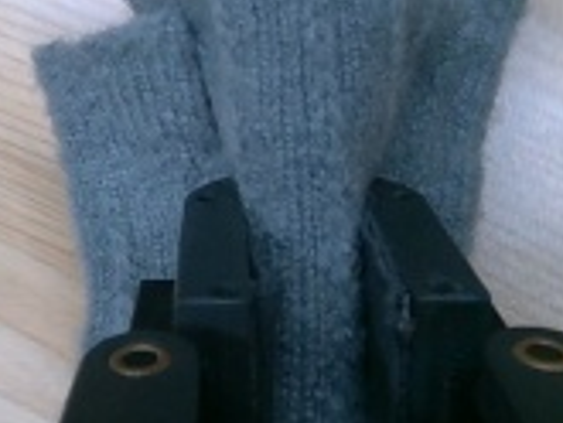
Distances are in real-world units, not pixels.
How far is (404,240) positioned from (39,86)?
0.09 metres

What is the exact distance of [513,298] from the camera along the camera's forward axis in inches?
5.78

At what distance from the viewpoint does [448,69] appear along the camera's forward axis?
0.13 meters

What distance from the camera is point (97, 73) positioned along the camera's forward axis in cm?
12.3

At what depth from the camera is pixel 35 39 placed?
5.78 inches

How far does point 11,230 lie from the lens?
140mm

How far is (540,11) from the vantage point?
0.506 feet

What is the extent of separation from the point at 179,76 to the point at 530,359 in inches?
2.88

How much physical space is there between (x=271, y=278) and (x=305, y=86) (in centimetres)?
2.5

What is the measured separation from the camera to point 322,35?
0.307ft

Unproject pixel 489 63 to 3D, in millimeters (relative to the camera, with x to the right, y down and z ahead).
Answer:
(36, -26, 131)

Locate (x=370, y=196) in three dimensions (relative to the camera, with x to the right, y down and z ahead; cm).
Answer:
(1.2, -0.2, 10.1)

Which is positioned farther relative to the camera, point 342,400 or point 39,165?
point 39,165

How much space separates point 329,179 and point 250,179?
0.033 ft

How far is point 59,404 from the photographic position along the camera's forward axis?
13.5 cm

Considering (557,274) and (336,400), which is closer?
(336,400)

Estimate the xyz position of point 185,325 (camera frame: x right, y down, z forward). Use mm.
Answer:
(-10, 12, 76)

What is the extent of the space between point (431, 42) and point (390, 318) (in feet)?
0.20

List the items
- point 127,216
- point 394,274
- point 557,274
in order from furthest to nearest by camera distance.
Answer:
point 557,274 > point 127,216 > point 394,274

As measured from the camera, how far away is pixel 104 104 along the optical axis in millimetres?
126

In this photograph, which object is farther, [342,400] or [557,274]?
[557,274]

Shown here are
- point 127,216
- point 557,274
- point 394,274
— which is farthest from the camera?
point 557,274
